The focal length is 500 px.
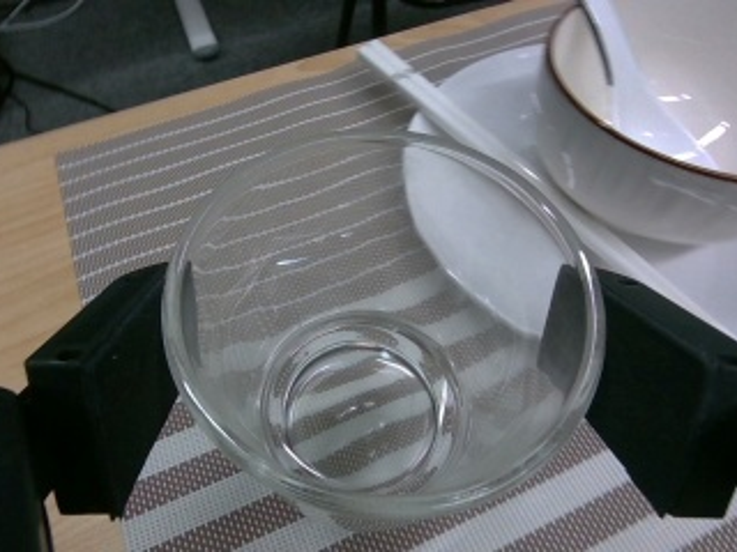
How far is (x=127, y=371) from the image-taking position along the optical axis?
7.4 centimetres

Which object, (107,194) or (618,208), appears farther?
(107,194)

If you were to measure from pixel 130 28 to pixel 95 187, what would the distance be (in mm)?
1425

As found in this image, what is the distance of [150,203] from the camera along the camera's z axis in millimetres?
237

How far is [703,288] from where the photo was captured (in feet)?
0.709

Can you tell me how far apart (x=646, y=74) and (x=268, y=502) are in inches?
9.08

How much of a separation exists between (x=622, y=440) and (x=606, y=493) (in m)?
0.107

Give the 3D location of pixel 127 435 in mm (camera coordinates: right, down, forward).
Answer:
(-37, 25, 74)

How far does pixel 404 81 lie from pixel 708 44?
12.9 centimetres

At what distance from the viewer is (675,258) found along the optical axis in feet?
0.733

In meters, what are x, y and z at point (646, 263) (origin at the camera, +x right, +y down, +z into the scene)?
(0.105, -0.005, 0.200)

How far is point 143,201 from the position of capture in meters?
0.238

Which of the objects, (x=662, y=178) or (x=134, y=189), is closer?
(x=662, y=178)

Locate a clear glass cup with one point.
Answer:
[378,330]

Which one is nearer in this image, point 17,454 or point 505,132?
point 17,454

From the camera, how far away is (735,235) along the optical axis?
0.621ft

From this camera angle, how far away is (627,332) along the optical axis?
8.5 centimetres

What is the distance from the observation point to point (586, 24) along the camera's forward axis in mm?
212
